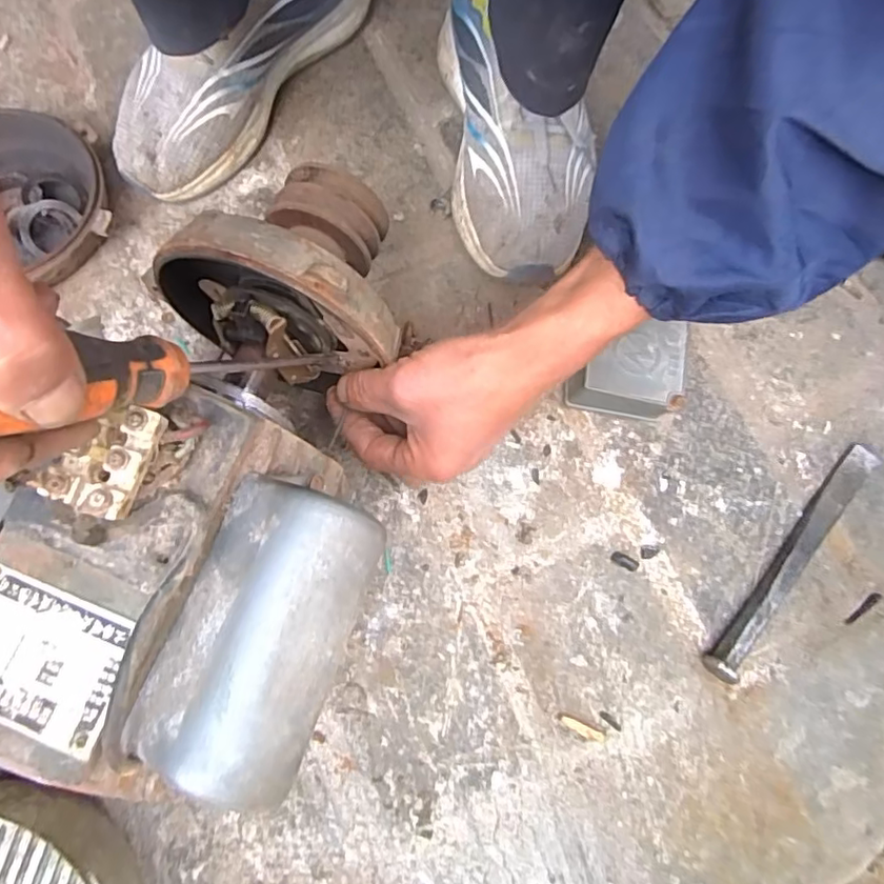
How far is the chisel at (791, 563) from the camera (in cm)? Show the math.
Edges: (864, 445), (715, 675)
Actual size ≈ 18.7 cm
Size in the image = √((864 − 715)² + (675 − 445)²) = 274 px
Focal length ≈ 600 px
Distance = focal length × actual size / size in the image = 600 × 18.7 / 274 = 40.9 cm
